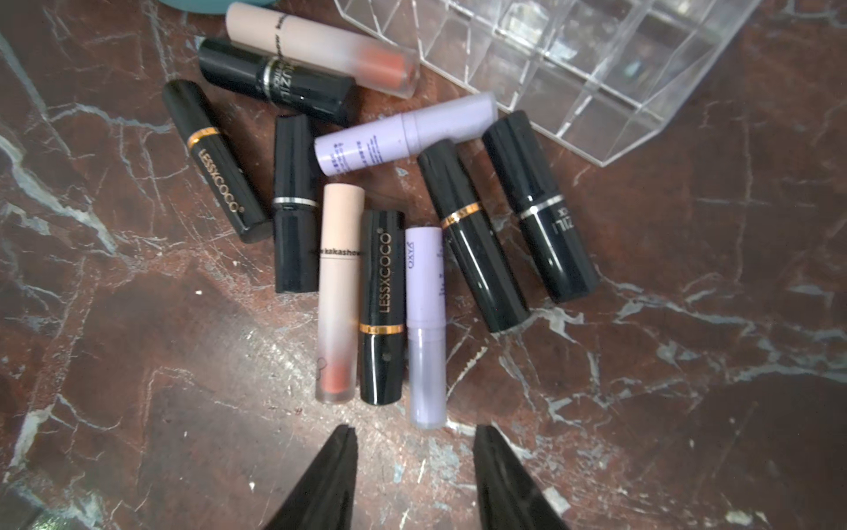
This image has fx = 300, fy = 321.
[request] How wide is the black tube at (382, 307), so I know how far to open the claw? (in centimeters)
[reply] Close to 2.0 cm.
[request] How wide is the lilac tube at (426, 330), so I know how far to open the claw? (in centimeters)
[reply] Close to 1.7 cm.
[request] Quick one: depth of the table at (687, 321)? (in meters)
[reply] It's about 0.130 m away.
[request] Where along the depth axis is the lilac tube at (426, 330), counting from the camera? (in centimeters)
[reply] 12.9 cm from the camera.
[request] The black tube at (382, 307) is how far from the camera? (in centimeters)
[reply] Looks like 12.9 cm.
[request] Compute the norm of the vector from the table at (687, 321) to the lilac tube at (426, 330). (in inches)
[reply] 4.5 in or so.
